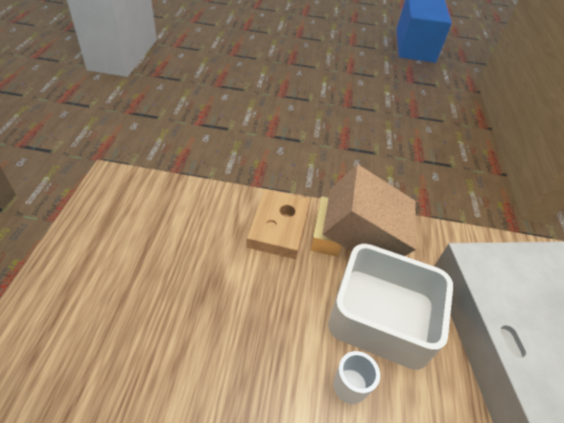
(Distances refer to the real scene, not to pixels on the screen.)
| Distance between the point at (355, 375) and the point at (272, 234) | 0.158 m |
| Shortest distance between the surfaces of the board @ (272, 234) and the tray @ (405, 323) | 0.052 m |
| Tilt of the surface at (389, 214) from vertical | 64 degrees |
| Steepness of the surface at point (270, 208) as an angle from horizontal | 0 degrees |
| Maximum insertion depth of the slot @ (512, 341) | 0.007 m |
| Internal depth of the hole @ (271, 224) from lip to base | 0.004 m |
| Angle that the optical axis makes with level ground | 48 degrees |
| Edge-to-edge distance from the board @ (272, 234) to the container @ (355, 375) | 0.119 m |
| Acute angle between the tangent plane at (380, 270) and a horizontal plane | 90 degrees |
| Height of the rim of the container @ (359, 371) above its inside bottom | 0.029 m |
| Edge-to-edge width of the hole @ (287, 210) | 0.018 m |
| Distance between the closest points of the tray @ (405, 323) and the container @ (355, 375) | 0.020 m |
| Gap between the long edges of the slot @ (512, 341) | 0.014 m |
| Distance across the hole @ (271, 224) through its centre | 0.012 m |
